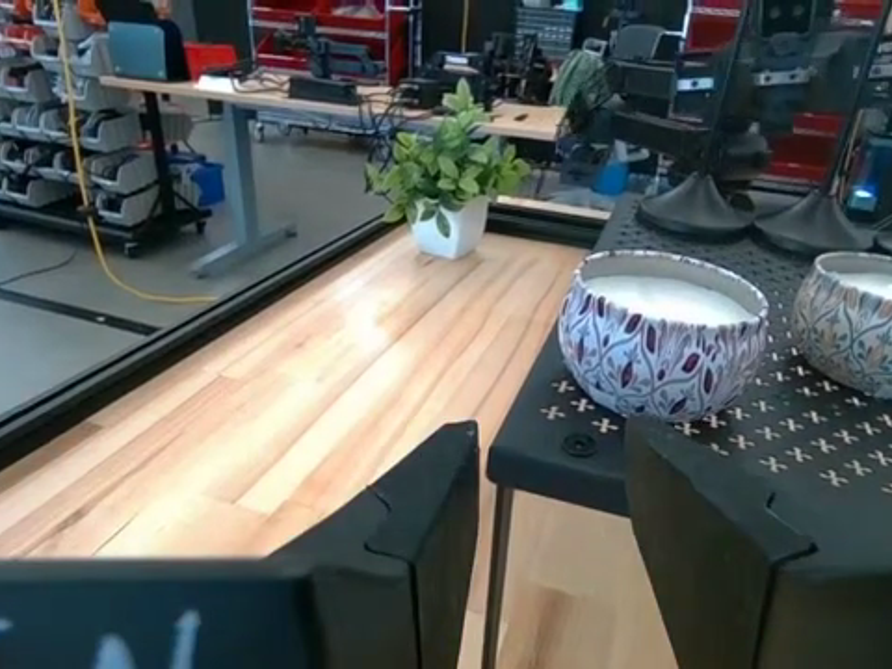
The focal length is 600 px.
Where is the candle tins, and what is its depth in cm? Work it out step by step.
Position in the image: (664, 344)
Edge pixels: (557, 324), (766, 348)
Size in pixels = sqrt((766 - 557)^2 + (348 - 324)^2) = 210 px
Physical size: about 6.2 cm
Depth = focal length * physical size / size in pixels = 600 * 6.2 / 210 = 17.7 cm
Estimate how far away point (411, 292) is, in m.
0.594
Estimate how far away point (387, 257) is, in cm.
67.0
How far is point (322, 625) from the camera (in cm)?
3.6
